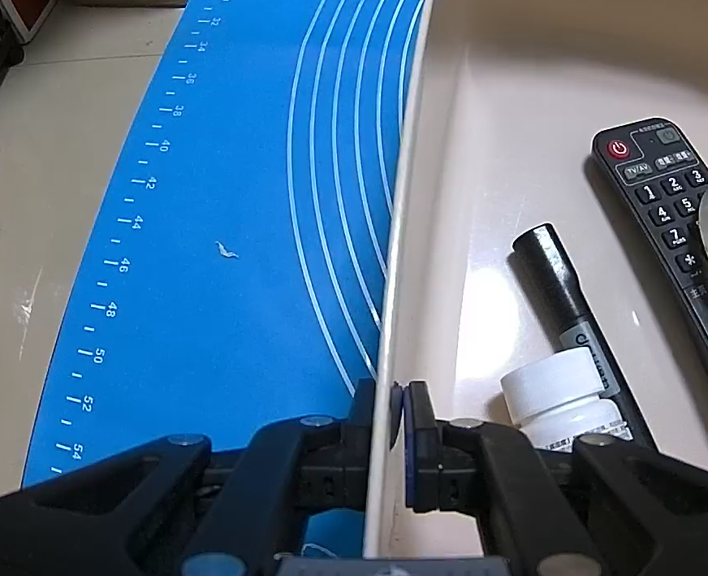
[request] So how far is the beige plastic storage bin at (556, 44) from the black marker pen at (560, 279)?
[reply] ~125 mm
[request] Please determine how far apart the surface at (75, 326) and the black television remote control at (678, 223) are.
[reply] Just about 247 mm.
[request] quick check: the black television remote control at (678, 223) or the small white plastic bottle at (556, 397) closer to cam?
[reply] The small white plastic bottle, it seems.
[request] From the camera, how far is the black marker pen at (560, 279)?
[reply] 216 mm from the camera.
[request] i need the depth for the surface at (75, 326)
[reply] It's 232 mm away.
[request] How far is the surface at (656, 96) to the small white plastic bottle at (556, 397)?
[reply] roughly 173 mm
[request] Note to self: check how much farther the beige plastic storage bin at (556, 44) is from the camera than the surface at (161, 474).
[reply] Around 185 mm deeper.
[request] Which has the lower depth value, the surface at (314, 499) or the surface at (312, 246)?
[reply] That's the surface at (314, 499).
